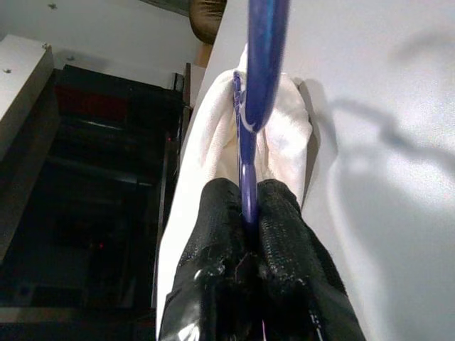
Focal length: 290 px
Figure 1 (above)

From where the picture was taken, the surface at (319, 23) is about 9.2 inches away.
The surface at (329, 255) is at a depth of 2.6 inches.
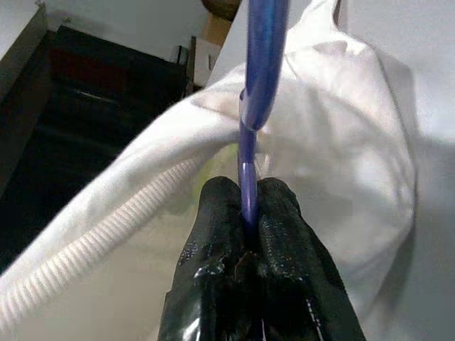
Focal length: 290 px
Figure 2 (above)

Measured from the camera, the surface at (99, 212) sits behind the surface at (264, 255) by 1.0 inches.
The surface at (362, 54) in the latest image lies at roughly 7.7 inches from the camera.
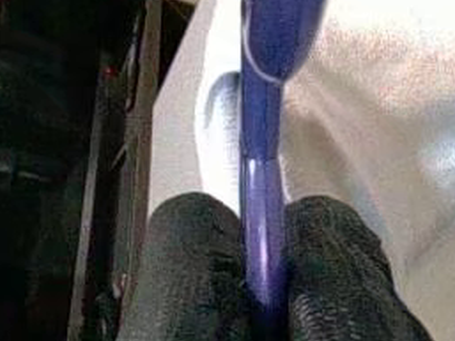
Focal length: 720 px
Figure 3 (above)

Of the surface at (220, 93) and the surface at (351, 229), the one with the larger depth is the surface at (220, 93).
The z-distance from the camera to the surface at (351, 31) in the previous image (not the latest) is 9.3 inches.
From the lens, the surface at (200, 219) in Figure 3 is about 3.2 inches away.
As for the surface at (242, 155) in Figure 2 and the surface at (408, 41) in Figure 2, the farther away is the surface at (408, 41) in Figure 2.
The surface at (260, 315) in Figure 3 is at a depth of 2.8 inches.
